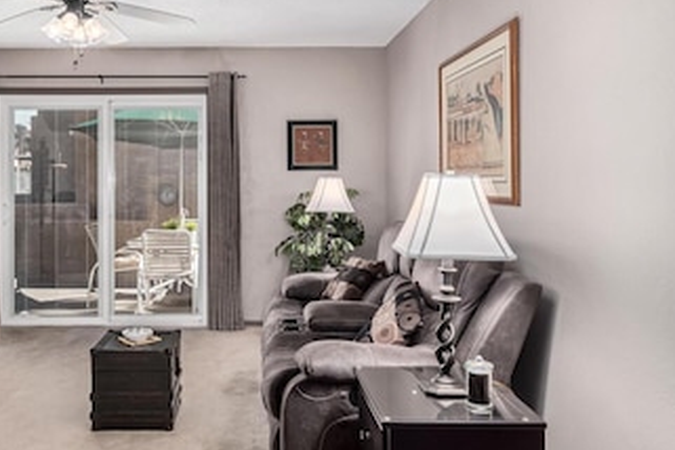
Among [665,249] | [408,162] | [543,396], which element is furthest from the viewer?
[408,162]

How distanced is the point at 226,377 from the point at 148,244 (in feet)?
6.44

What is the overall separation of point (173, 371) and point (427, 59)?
272 centimetres

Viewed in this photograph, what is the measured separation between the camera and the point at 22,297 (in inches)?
240

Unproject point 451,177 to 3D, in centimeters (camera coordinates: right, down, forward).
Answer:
(37, -17, 237)

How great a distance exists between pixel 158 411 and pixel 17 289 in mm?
3218

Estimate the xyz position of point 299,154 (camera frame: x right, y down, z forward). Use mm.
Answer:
(-370, -660, 6288)

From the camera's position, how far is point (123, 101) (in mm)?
5986

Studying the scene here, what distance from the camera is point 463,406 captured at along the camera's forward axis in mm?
2355

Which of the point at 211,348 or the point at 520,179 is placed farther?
the point at 211,348

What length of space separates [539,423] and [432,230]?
0.66 m

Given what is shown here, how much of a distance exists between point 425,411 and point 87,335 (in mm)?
4306

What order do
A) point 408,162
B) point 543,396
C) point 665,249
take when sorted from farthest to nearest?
point 408,162 → point 543,396 → point 665,249

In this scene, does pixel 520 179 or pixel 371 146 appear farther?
pixel 371 146

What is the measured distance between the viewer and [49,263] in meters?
6.10

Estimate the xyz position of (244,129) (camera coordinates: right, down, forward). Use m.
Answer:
(-0.87, -0.89, 6.21)

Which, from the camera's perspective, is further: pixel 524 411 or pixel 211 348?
pixel 211 348

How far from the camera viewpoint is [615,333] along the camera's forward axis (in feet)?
8.16

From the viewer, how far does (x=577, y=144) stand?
273 centimetres

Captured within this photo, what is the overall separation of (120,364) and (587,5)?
9.12 feet

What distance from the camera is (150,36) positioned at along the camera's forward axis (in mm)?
5513

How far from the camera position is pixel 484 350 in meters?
2.79

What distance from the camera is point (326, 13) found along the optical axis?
4940 millimetres
